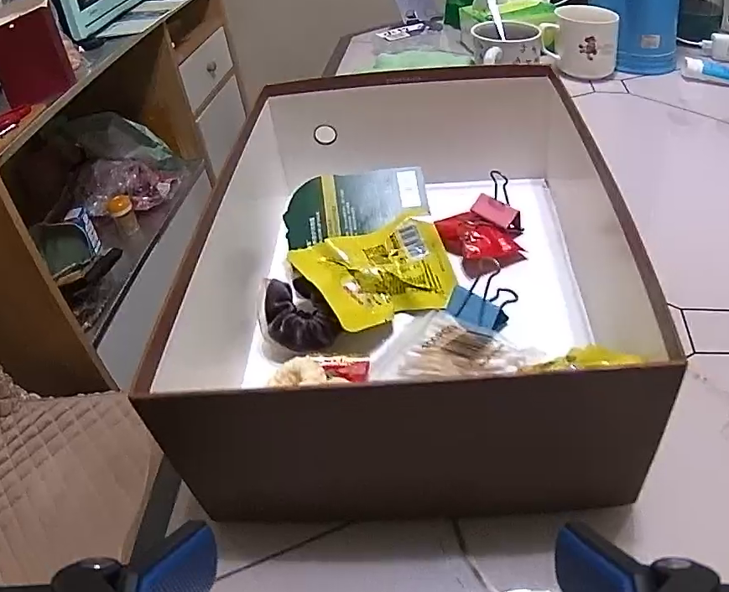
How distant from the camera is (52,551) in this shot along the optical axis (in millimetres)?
688

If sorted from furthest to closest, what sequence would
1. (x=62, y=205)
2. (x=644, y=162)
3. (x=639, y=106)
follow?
(x=62, y=205) → (x=639, y=106) → (x=644, y=162)

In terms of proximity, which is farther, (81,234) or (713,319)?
(81,234)

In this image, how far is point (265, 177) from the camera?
506 millimetres

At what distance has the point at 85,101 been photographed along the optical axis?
1224mm

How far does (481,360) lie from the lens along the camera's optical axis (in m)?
0.361

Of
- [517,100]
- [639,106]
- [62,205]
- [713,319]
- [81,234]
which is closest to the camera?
[713,319]

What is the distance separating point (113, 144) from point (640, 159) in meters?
0.967

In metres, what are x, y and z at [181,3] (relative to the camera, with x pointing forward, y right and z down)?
(1.176, -0.382, -0.624)

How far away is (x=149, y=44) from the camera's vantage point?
1.150m

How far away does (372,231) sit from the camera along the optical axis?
1.528 ft

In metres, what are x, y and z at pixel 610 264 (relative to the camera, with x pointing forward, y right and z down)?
(0.346, 0.143, -0.021)

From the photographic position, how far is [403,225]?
456mm

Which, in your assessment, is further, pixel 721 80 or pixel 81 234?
pixel 81 234

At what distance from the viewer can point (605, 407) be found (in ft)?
0.821

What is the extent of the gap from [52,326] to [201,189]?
0.543 metres

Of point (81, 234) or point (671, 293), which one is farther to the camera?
point (81, 234)

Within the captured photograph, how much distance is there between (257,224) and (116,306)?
0.628m

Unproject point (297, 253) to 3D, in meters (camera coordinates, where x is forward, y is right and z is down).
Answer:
(0.437, -0.047, -0.030)

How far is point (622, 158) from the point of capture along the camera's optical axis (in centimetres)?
58.0

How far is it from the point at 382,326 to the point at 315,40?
121.3 cm

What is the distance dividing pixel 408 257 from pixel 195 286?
6.47 inches

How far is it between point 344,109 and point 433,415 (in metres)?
0.341
